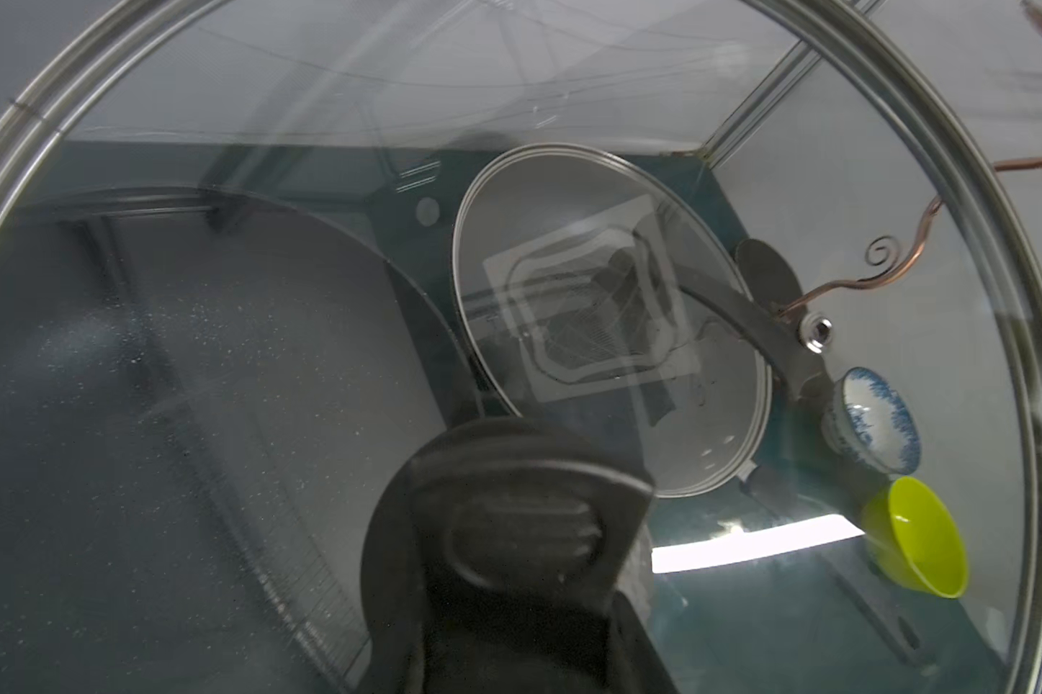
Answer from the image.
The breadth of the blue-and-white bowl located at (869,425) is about 11.2 centimeters.
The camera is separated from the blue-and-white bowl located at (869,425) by 56.1 centimeters.
